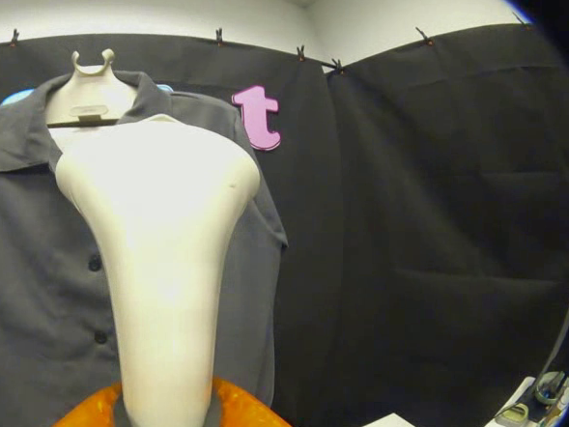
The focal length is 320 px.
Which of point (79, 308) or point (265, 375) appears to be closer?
point (79, 308)

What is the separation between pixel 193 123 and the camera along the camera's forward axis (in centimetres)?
39.3

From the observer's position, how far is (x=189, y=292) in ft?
0.350

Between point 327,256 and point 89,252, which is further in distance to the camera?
point 327,256

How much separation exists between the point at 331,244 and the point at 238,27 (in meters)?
1.167

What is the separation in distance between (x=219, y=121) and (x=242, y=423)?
40.4 cm

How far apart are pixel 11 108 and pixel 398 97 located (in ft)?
4.138

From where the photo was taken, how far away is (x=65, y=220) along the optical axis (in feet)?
0.948

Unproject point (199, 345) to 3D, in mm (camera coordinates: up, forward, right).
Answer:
(-55, 104, -29)

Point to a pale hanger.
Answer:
(92, 90)

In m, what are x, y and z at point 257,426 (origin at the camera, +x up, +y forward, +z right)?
(-0.083, 0.087, -0.002)

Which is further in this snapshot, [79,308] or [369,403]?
[369,403]

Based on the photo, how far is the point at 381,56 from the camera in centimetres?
119.5

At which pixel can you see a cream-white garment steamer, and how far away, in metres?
(162,259), 0.105 metres

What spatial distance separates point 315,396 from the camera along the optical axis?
4.134ft

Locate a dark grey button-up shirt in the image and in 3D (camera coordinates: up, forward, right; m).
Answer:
(22, 278), at (-0.079, 0.254, -0.284)

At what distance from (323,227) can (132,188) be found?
3.841 ft

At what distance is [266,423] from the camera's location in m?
0.089

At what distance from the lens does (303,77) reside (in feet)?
4.276

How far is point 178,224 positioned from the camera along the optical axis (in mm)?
110
